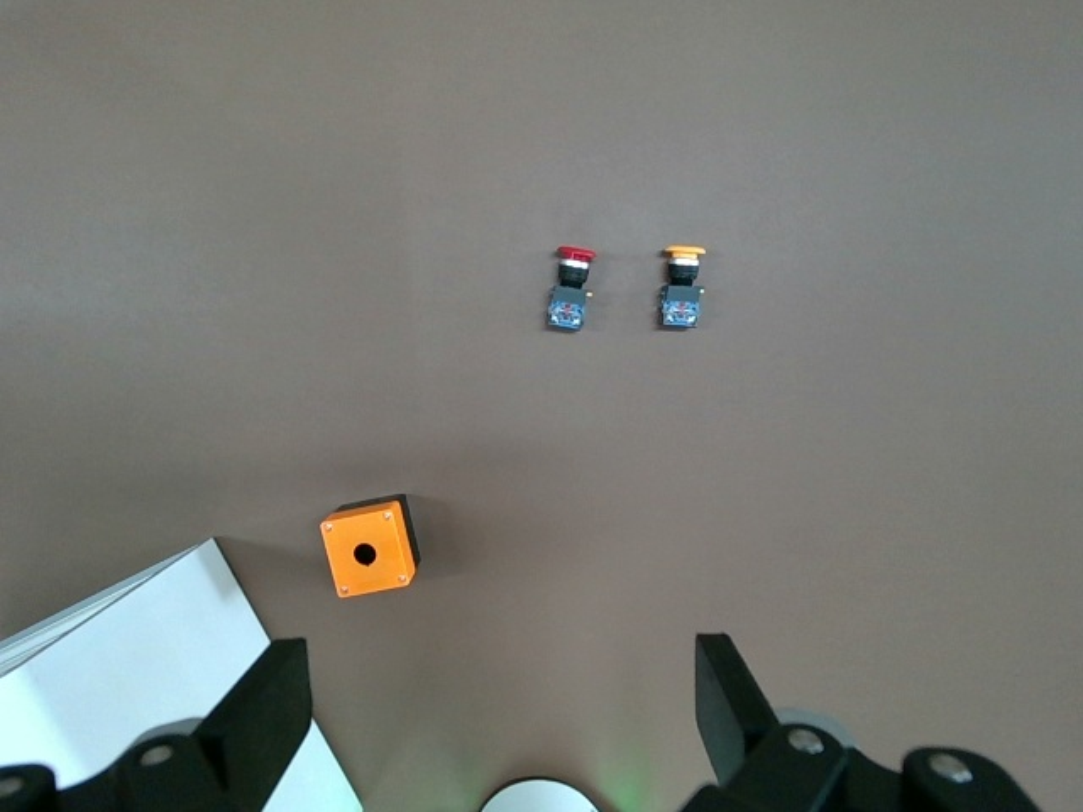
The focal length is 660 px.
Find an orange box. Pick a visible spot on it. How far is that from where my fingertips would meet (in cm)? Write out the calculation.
Where the fingertips would meet: at (502, 647), depth ≈ 16.4 cm
Orange box: at (369, 542), depth ≈ 62.5 cm
Forward = object depth − fingertip depth = 62.5 − 16.4 = 46.1 cm
Right of the fingertips ≈ -15.7 cm
Down from the fingertips ≈ 6.8 cm
Total distance = √(forward² + right² + down²) = √(46.1² + (-15.7)² + 6.8²) = 49.2 cm
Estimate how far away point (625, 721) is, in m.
0.717
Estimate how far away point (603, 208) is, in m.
0.645
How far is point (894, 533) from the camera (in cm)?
68.8
